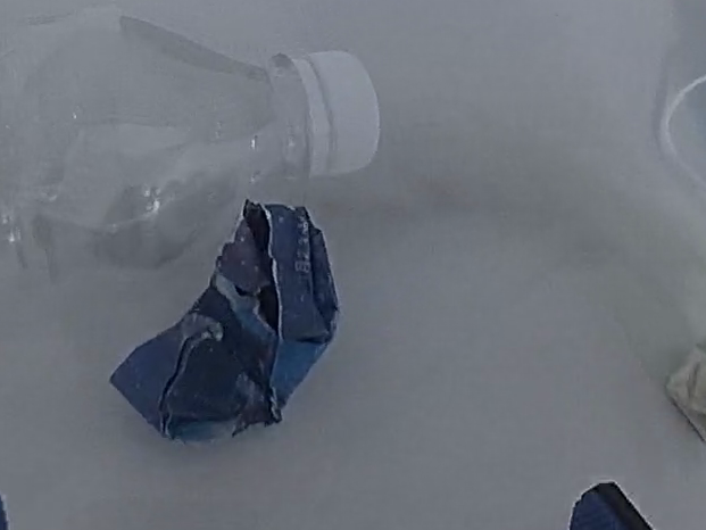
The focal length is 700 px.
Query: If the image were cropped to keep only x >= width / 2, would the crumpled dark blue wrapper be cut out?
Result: yes
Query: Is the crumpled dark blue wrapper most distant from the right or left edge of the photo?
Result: right
